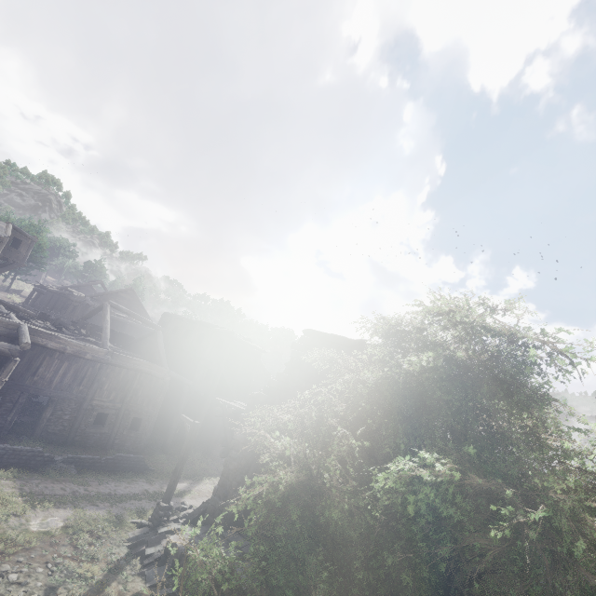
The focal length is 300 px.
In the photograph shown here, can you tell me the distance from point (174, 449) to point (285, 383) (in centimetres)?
1666

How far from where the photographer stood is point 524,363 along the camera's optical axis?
4215mm

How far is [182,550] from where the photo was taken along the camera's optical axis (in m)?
11.2

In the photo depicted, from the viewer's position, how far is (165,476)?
18875mm

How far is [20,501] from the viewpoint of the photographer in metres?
11.4

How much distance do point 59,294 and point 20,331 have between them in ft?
86.4

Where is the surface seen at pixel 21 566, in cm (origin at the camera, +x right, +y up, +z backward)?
(-831, -809, -897)

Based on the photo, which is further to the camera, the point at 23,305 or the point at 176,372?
the point at 23,305

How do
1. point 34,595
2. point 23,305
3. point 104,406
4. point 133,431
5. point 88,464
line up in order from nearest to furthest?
point 34,595
point 88,464
point 104,406
point 133,431
point 23,305

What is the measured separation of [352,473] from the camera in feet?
21.2

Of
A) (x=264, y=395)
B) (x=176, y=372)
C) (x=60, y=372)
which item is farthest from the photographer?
(x=176, y=372)

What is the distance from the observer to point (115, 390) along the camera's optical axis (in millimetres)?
20125

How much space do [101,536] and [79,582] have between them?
2.52 m

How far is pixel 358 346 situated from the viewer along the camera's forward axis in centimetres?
1345

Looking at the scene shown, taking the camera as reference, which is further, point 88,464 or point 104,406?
point 104,406

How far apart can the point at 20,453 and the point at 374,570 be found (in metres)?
16.4

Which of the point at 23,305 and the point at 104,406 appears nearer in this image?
the point at 104,406

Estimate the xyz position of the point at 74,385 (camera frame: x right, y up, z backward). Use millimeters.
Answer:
(-13694, -5346, -18297)

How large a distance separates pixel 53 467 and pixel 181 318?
16.8 meters

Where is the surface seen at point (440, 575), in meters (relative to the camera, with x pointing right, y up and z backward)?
(2.42, -4.71, -5.07)

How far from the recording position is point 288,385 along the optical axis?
14344mm

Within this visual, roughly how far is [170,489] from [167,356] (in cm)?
1672

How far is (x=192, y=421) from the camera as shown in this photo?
14.5 m
